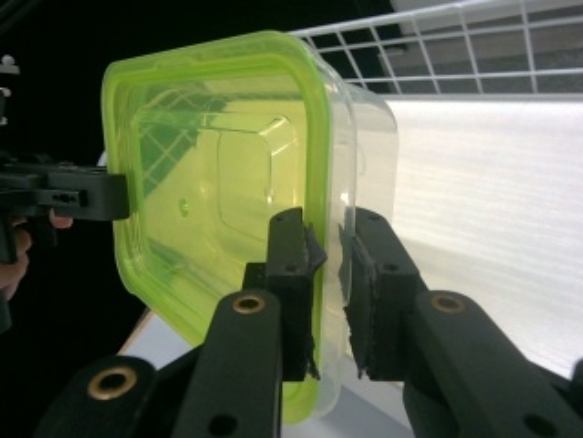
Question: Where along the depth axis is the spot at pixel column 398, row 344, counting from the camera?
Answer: approx. 7.6 centimetres

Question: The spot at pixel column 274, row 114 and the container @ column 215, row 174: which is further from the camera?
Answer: the container @ column 215, row 174

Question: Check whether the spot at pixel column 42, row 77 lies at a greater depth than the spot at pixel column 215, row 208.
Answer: yes

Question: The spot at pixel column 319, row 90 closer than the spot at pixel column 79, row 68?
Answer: yes

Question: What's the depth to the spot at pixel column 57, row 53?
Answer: approx. 94.9 centimetres

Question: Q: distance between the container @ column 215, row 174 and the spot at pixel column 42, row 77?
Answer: approx. 99.2 centimetres

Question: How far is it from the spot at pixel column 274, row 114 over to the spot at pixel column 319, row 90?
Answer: approx. 7.7 centimetres

